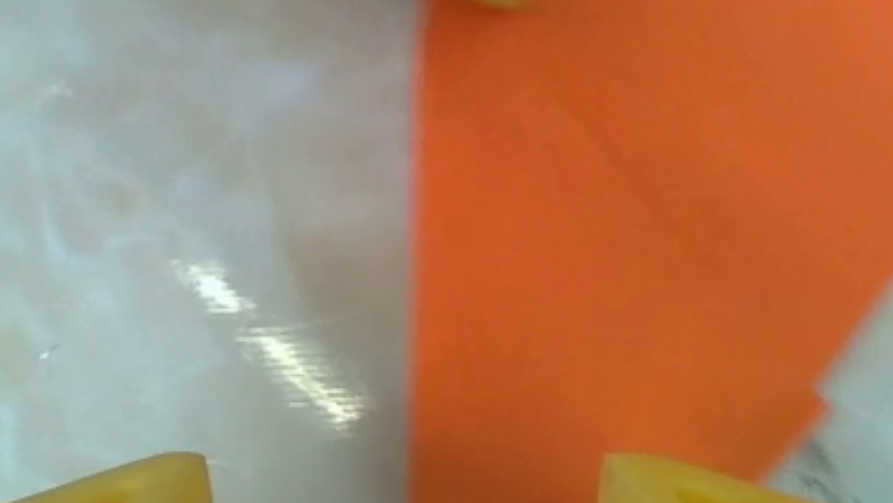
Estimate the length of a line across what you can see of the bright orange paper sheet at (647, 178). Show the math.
Real size ≈ 9.0 cm
Endpoints: (431, 20), (853, 329)
Size in pixels = √((853 - 431)² + (329 - 20)²) = 523 px
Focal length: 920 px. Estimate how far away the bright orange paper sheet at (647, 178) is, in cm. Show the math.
Depth = focal length × real size / size in pixels = 920 × 9.0 / 523 = 15.8 cm
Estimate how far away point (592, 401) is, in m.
0.148
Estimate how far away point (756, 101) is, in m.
0.166
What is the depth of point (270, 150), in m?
0.159
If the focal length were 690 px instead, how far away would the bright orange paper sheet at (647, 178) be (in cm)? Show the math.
Depth = focal length × real size / size in pixels = 690 × 9.0 / 523 = 11.9 cm
